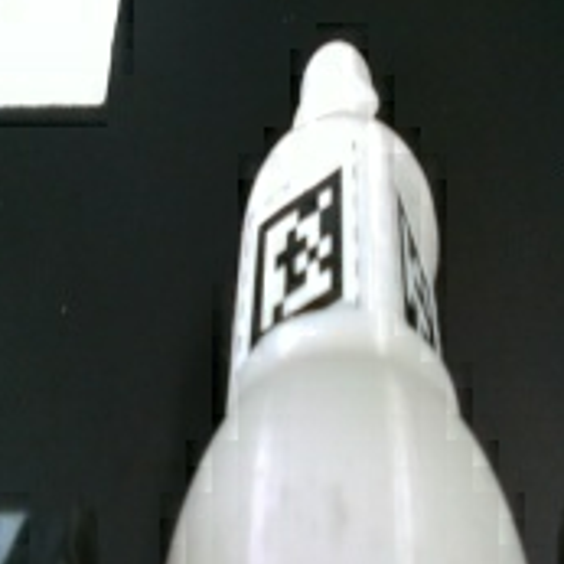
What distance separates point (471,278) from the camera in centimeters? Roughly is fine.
From the viewpoint of this photo, point (471,278) is 14 cm away.

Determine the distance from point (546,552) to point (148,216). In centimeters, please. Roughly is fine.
The segment joining point (546,552) and point (148,216) has a length of 12 cm.

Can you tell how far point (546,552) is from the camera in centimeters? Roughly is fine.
Relative to the camera, point (546,552) sits at a depth of 12 cm.

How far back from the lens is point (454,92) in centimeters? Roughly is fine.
Seen from the camera, point (454,92) lies at a depth of 17 cm.

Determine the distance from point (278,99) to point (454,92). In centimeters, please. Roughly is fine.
The direct distance between point (278,99) and point (454,92) works out to 6 cm.

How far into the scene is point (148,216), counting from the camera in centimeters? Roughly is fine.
The depth of point (148,216) is 15 cm.

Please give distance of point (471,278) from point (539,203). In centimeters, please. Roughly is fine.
The 3D distance between point (471,278) and point (539,203) comes to 3 cm.

